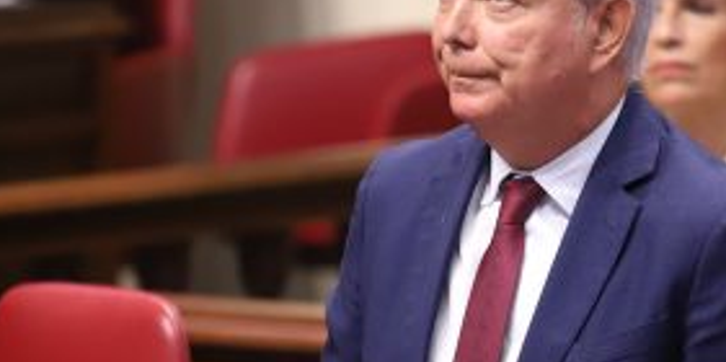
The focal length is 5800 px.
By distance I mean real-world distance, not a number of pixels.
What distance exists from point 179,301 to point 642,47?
91.6 inches

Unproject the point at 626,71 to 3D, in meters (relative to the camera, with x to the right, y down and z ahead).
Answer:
(0.21, -0.09, 4.56)

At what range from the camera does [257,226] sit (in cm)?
882

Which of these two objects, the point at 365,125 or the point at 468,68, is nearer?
the point at 468,68

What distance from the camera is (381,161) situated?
4.83 m

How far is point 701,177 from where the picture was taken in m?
4.52

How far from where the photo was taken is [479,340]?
4545mm

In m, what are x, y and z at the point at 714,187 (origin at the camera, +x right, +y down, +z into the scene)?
(0.27, 0.00, 4.48)

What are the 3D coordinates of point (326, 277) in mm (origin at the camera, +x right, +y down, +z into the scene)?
(-83, 222, 13307)

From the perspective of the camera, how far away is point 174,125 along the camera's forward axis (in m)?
12.5

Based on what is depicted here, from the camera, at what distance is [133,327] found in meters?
5.79

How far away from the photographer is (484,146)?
15.5 ft

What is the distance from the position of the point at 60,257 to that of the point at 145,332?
3356 millimetres

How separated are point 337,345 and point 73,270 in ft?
14.4

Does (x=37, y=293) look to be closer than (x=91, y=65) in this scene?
Yes

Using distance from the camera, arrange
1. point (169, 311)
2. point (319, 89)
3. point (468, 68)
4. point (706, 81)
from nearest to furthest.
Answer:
point (468, 68) → point (169, 311) → point (706, 81) → point (319, 89)

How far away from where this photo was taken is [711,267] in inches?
172

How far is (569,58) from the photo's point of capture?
444 cm

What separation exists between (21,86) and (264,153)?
0.56 metres

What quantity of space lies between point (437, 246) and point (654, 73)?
301cm

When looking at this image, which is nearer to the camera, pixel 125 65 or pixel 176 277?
pixel 176 277

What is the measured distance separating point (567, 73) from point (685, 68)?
3.18m

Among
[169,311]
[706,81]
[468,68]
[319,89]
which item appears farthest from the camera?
[319,89]
